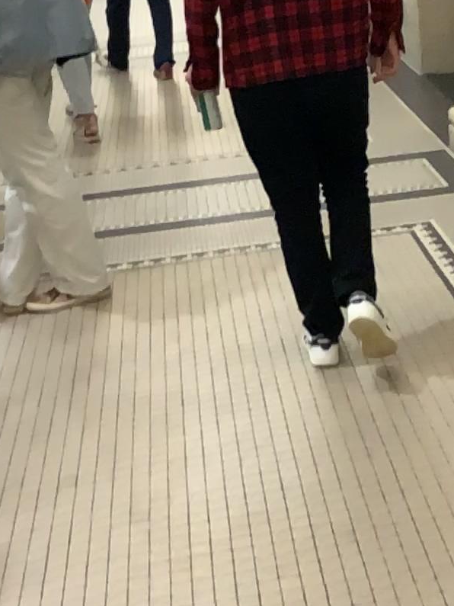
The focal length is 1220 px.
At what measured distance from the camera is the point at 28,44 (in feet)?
12.6

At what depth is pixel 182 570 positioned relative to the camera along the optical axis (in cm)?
265

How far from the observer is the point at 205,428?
3270mm

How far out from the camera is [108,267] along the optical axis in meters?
4.52

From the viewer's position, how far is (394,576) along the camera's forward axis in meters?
2.53

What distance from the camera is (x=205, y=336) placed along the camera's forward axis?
12.7ft

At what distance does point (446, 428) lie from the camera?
311cm

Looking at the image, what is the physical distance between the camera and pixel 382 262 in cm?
433

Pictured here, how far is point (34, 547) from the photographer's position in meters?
2.81
